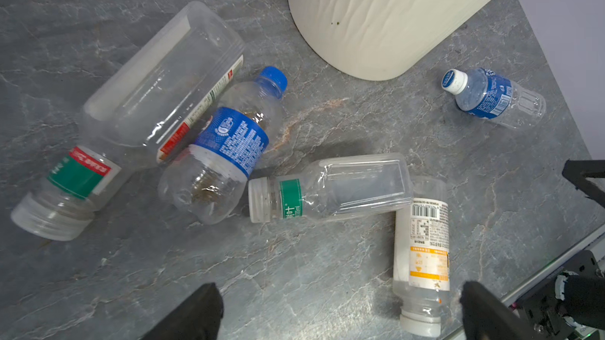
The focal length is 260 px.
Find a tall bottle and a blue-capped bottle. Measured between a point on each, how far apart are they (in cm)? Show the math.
Tall bottle: pixel (143, 110), depth ≈ 20.5 cm
Blue-capped bottle: pixel (203, 180), depth ≈ 20.8 cm
Difference across the image ≈ 7.0 cm
Depth difference = 20.8 − 20.5 = 0.3 cm
Distance = √(difference across the image² + depth difference²) = √(7.0² + 0.3²) = 7.0 cm
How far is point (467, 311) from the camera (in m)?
0.087
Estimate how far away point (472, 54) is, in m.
0.466
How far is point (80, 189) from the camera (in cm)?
19.0
